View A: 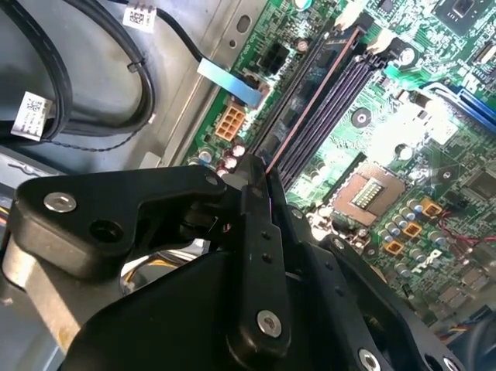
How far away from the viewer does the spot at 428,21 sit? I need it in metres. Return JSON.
{"answer_m": 0.158}
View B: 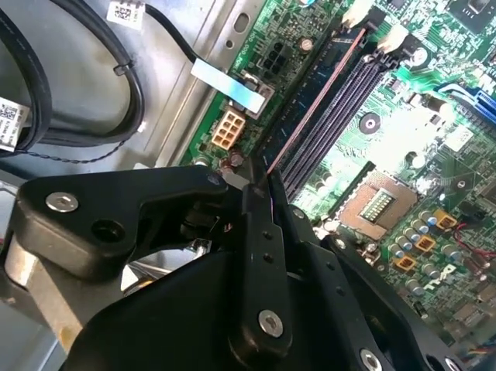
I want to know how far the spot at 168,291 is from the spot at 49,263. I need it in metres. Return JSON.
{"answer_m": 0.026}
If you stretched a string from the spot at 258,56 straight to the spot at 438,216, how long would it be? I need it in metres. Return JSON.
{"answer_m": 0.149}
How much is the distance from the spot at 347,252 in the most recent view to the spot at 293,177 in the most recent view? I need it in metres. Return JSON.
{"answer_m": 0.070}
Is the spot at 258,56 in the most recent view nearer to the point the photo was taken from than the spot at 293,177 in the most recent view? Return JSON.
{"answer": true}
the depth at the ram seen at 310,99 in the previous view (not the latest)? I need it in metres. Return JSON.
{"answer_m": 0.170}
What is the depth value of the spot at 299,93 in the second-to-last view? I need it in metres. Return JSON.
{"answer_m": 0.169}
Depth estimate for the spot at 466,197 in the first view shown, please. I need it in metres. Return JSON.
{"answer_m": 0.210}
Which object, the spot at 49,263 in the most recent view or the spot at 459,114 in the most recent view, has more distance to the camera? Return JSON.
{"answer": "spot at 459,114 in the most recent view"}
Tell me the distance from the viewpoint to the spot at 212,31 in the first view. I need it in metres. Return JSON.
{"answer_m": 0.169}
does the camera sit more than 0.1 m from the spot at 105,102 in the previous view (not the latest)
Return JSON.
{"answer": true}
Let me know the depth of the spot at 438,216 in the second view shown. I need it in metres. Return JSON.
{"answer_m": 0.193}
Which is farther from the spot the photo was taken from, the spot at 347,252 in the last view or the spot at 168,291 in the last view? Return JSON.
{"answer": "spot at 347,252 in the last view"}
